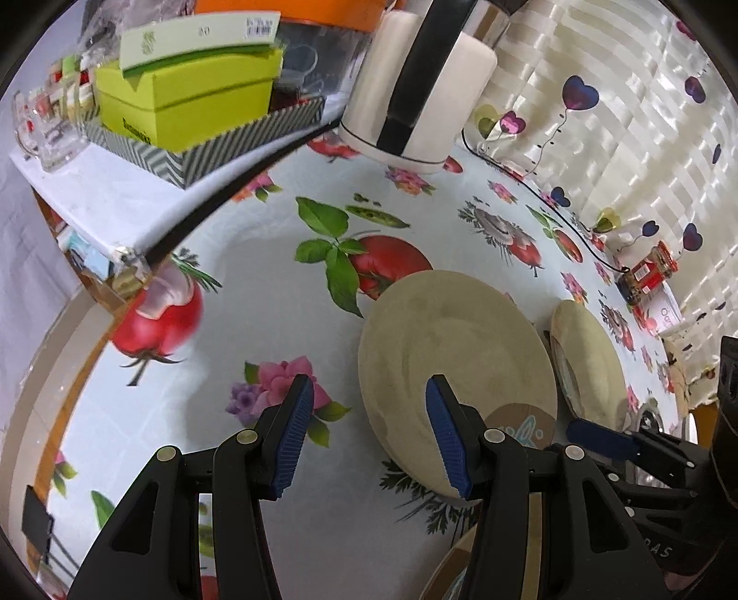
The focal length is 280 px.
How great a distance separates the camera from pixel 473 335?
0.182m

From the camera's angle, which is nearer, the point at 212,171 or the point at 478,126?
the point at 212,171

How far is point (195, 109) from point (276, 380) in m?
0.243

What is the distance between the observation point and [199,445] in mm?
110

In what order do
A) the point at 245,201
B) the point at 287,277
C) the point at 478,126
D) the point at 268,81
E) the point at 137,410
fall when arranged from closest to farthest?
the point at 137,410 → the point at 287,277 → the point at 245,201 → the point at 268,81 → the point at 478,126

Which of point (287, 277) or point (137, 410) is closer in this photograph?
point (137, 410)

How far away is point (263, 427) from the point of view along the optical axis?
83 mm

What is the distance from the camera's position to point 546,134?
0.335 metres

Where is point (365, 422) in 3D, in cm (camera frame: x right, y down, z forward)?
(-0.1, 5.9, 14.2)

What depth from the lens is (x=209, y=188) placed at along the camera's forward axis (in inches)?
7.92

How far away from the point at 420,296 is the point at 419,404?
0.067 m

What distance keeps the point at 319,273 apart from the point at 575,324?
0.248 meters

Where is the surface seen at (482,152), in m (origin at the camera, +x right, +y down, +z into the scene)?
(0.213, -0.292, 0.435)

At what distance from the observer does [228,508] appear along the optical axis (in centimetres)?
4.8

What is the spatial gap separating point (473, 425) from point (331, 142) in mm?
311

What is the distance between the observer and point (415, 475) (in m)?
0.116

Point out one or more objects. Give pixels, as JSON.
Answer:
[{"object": "red jar", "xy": [650, 272]}]

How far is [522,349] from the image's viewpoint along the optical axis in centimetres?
18.3
